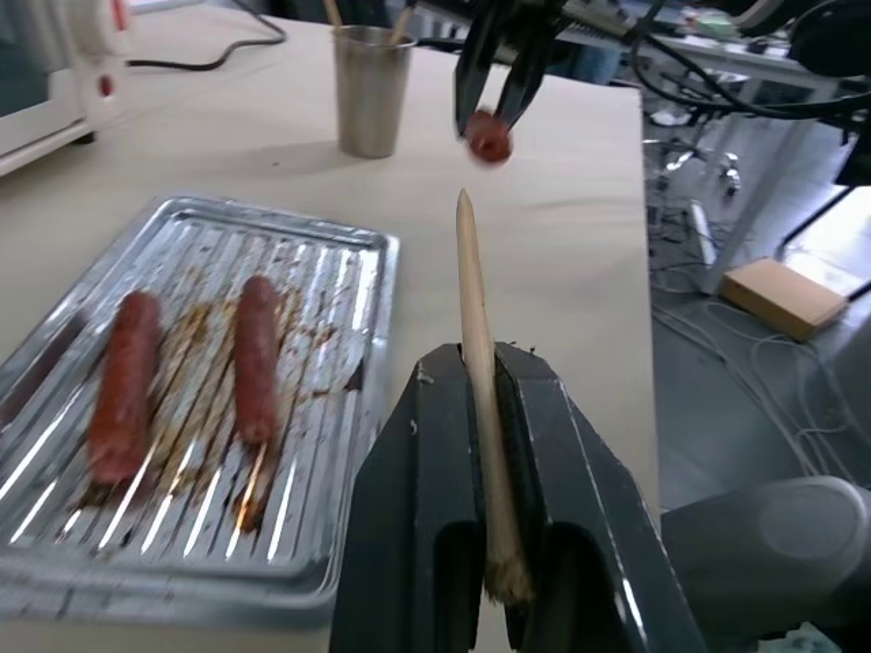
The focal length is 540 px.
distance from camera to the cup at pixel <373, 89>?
39.5 centimeters
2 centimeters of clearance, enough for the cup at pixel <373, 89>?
no
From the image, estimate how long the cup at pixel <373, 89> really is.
10.1 centimeters
